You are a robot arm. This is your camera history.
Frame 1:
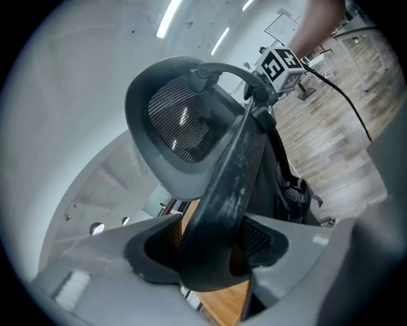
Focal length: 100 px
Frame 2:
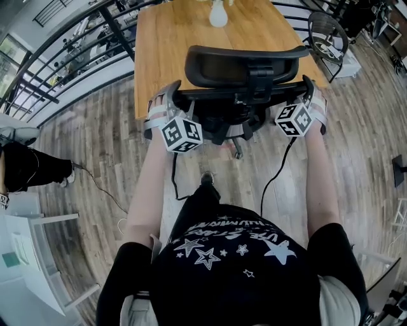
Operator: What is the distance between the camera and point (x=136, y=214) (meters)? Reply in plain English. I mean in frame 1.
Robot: 4.61 meters, roughly.
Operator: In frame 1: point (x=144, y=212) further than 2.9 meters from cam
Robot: yes
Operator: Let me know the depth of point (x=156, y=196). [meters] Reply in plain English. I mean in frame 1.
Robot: I'd say 5.34 meters.
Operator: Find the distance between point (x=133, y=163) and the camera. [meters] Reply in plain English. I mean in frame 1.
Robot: 4.09 meters, roughly.
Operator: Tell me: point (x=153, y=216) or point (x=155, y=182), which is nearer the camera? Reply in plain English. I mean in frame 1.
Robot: Point (x=153, y=216) is in front.
